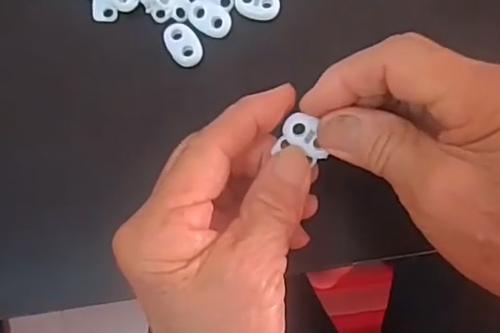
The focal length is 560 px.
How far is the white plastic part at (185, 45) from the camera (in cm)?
27.7
